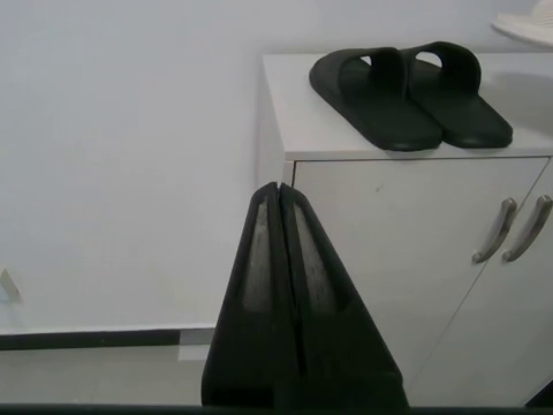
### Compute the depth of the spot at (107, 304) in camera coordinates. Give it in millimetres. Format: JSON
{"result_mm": 741}

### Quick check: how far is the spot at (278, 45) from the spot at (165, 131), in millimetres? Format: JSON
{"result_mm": 195}

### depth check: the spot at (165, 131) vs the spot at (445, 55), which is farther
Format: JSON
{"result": "spot at (165, 131)"}

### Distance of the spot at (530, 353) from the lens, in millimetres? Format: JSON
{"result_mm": 562}

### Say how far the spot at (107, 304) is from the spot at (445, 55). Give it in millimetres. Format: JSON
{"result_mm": 714}

